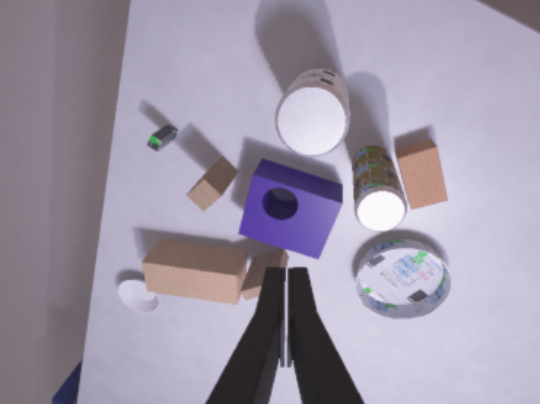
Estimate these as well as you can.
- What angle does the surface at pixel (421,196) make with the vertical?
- 90 deg.
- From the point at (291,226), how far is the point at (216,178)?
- 11.6 centimeters.
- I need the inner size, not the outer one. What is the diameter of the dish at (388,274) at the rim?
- 13.7 centimeters.
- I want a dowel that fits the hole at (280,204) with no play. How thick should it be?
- 4.8 centimeters.
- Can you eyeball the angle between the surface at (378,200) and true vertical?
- 89 deg.
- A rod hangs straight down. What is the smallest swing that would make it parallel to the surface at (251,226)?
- 90 deg.
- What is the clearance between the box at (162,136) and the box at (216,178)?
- 6.1 centimeters.
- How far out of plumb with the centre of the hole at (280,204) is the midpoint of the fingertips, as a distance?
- 12.0 centimeters.
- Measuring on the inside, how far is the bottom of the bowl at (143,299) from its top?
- 1.7 centimeters.
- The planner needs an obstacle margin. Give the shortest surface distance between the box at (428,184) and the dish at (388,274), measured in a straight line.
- 6.0 centimeters.
